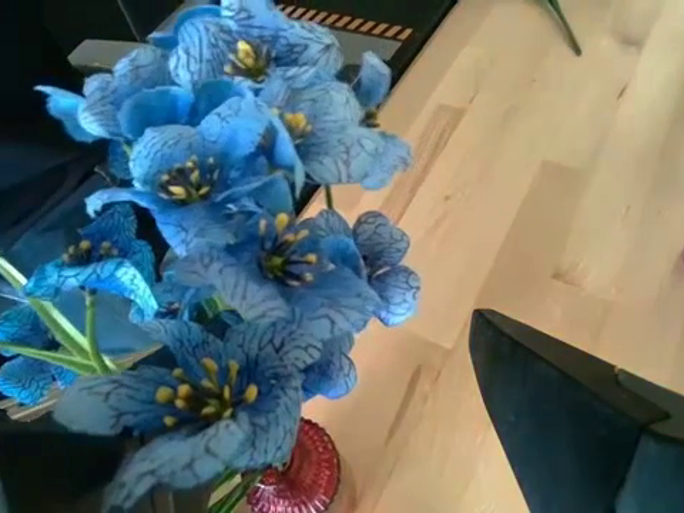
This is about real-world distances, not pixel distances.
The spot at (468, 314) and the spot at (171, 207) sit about 331 mm from each other.
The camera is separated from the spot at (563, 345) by 87 mm.
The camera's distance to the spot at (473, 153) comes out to 491 mm.
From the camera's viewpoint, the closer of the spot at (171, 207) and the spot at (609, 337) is the spot at (171, 207).
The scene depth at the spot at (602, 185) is 447 mm.
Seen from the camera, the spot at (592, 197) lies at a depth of 441 mm.
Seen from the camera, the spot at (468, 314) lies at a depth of 392 mm.
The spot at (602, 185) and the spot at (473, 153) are 123 mm apart.
